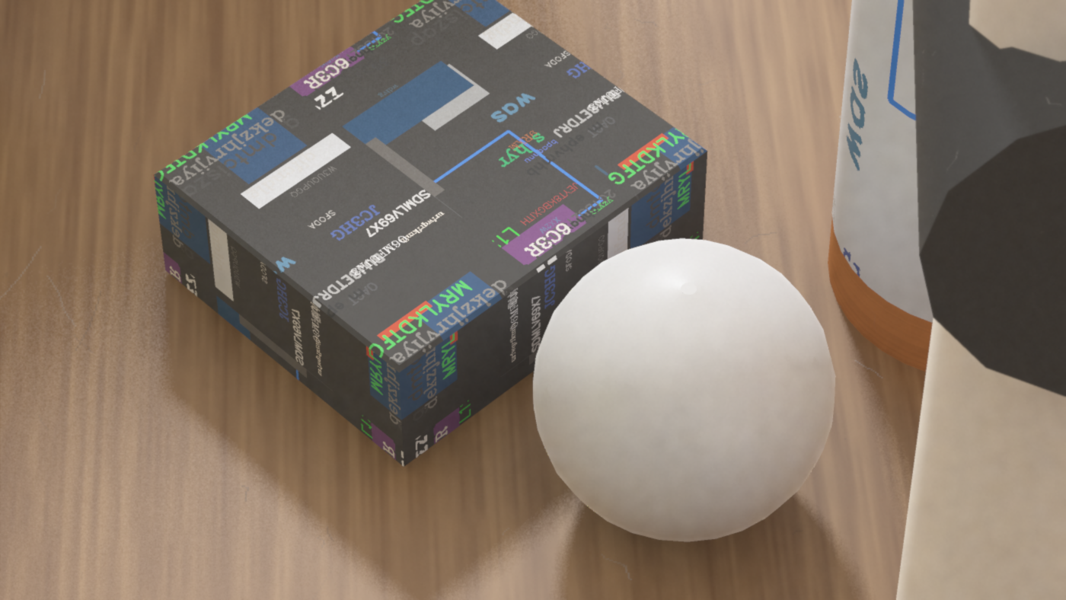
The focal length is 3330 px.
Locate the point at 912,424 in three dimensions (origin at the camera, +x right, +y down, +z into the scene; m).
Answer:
(0.075, 0.025, 0.657)

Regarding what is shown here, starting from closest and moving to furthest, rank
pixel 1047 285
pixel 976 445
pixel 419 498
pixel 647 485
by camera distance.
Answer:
pixel 1047 285 → pixel 976 445 → pixel 647 485 → pixel 419 498

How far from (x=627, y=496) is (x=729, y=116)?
0.435 ft

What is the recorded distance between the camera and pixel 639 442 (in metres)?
0.601

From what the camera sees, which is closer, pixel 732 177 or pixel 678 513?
pixel 678 513

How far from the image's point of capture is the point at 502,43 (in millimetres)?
686

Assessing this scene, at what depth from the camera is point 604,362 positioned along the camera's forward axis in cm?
60.3

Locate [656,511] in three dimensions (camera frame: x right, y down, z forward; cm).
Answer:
(2.3, 3.9, 60.8)

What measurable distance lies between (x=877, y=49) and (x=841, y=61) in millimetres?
107

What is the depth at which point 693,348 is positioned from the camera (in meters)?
0.599

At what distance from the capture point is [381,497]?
645 millimetres

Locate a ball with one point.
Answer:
(684, 390)

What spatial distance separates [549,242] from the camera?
64.9 cm

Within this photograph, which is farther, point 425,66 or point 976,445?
point 425,66

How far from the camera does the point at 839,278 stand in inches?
26.51

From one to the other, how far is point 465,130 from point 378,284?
4.5 cm

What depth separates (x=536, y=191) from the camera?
0.658m

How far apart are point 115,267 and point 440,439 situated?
0.082 meters
